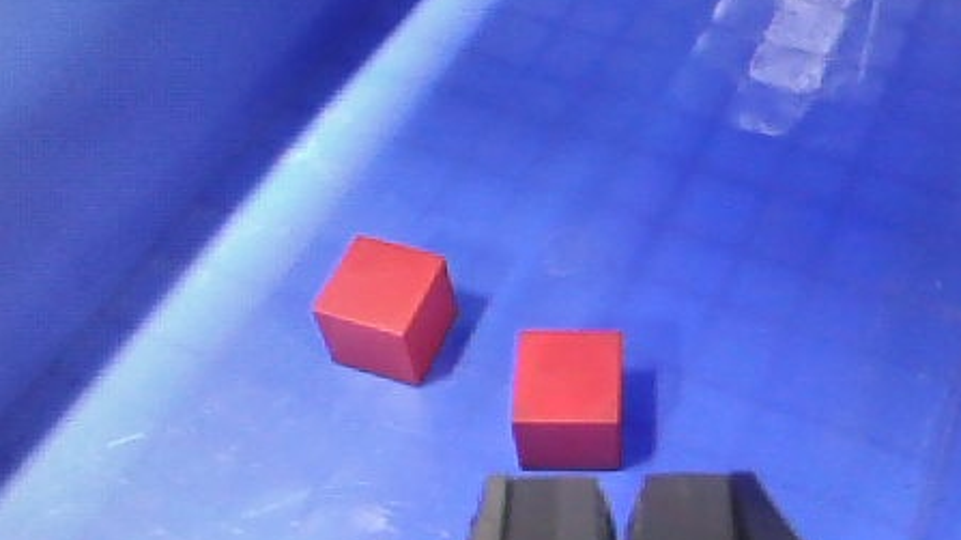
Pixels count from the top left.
From the image, the width of the red cube located at 385,310 is estimated at 48 mm.
Along the camera's viewing axis, the large blue bin is 497 mm out.
